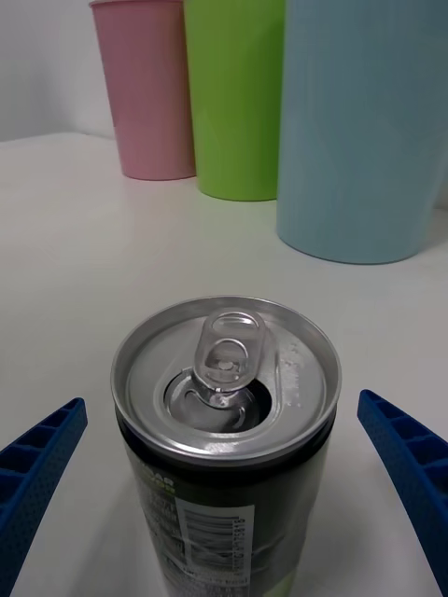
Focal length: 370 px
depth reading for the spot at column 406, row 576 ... 14cm
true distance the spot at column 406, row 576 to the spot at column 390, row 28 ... 30cm
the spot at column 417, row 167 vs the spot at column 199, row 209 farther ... the spot at column 199, row 209
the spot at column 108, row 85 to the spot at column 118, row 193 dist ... 16cm
